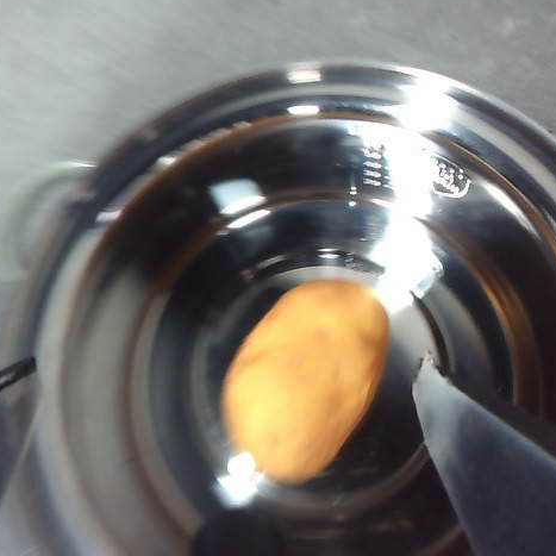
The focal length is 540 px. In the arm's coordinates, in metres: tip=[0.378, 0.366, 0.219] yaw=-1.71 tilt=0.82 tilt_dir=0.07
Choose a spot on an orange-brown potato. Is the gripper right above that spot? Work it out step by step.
Orange-brown potato: at (306, 379)
Where the gripper would land: (276, 427)
Offset right in the picture ≈ 0.014 m
Offset up in the picture ≈ 0.017 m
Picture right, in the arm's axes = (cos(yaw), sin(yaw)) = (cos(-1.71), sin(-1.71)) = (-0.139, -0.990)
Picture up, in the arm's axes = (-sin(yaw), cos(yaw)) = (0.990, -0.139)
Move = offset right * picture right + offset up * picture up = 0.014 * (-0.139, -0.990) + 0.017 * (0.990, -0.139) = (0.015, -0.016) m
New position = tip + move = (0.378, 0.366) + (0.015, -0.016) = (0.393, 0.350) m
Length of the move = sqrt(0.015^2 + (-0.016)^2) = 0.022 m
Lined up (within 0.02 m)? 0.022 >= 0.02, so no
